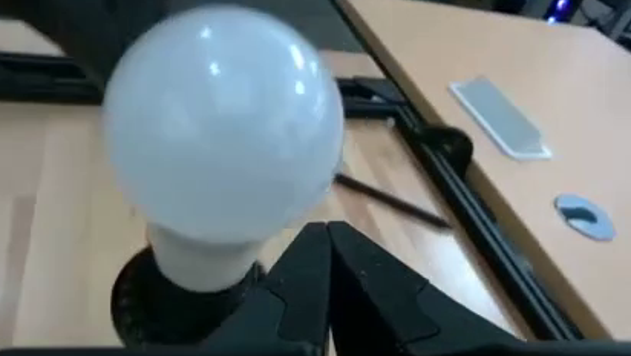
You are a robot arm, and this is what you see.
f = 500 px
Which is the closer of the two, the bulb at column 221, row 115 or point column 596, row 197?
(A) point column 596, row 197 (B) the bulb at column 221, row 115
(B) the bulb at column 221, row 115
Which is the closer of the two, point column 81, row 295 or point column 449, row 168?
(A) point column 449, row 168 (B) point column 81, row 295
(B) point column 81, row 295
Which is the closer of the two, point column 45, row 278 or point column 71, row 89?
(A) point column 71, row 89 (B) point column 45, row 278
(B) point column 45, row 278
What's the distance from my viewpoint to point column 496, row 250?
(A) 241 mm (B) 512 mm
(B) 512 mm
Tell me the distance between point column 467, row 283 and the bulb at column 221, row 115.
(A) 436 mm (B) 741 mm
(A) 436 mm
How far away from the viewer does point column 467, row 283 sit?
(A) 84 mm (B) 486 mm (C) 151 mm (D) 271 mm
(B) 486 mm
